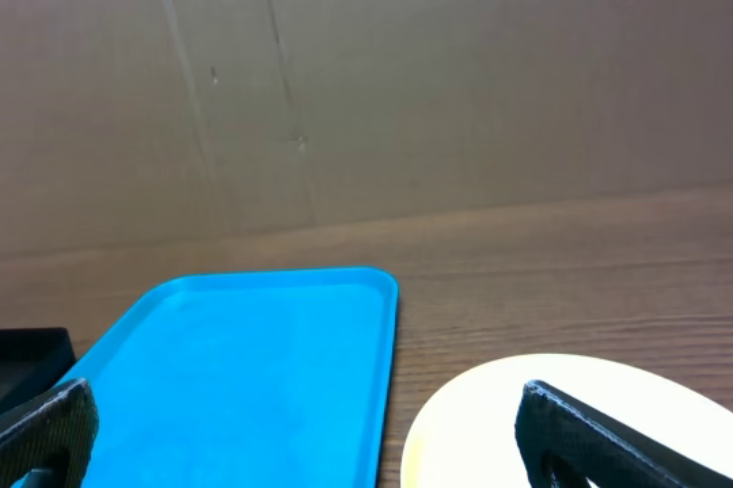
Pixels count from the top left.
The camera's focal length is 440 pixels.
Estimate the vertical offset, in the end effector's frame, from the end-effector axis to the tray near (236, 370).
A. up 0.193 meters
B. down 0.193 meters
B. down 0.193 meters
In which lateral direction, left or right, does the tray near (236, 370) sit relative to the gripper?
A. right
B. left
B. left
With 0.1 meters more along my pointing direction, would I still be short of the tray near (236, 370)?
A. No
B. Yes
B. Yes
